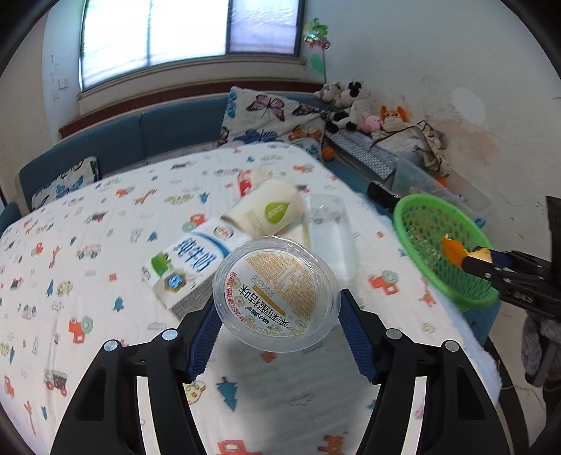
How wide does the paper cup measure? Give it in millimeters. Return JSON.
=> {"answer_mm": 55}
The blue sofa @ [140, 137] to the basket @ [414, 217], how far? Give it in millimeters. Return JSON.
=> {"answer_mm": 1265}
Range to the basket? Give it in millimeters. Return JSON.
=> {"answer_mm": 407}
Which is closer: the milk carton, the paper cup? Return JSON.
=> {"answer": "milk carton"}
